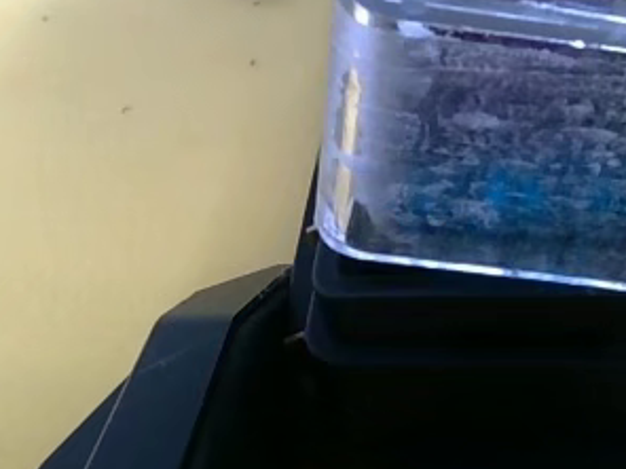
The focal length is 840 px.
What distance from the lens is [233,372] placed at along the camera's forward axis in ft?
0.232

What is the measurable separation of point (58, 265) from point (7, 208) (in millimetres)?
17

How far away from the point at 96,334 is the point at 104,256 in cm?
1.3

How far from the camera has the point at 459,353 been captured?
2.70 inches

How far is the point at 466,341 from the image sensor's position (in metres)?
0.069

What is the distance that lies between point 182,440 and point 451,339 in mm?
23

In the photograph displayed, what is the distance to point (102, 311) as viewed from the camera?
0.114 metres

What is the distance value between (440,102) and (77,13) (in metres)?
0.124

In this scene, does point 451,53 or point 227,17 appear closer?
point 451,53

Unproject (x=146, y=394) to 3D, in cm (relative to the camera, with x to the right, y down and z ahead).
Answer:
(-1.3, 1.3, 6.8)

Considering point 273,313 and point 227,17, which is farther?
point 227,17

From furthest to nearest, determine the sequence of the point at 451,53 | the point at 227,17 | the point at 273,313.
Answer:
the point at 227,17 → the point at 273,313 → the point at 451,53

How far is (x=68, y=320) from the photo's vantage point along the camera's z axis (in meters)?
0.114

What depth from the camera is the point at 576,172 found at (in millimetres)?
59

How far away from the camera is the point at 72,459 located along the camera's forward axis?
6.5cm

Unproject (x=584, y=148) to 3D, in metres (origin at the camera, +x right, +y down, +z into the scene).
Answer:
(0.019, -0.006, 0.058)

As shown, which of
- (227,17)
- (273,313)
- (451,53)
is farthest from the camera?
(227,17)

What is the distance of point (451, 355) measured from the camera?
0.225 feet

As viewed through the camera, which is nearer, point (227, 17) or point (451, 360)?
point (451, 360)

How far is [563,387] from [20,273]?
0.082m

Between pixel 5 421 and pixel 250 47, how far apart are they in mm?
74

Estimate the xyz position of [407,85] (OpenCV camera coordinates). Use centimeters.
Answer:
(0.7, -1.0, 5.8)

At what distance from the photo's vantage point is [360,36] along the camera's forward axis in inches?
2.22
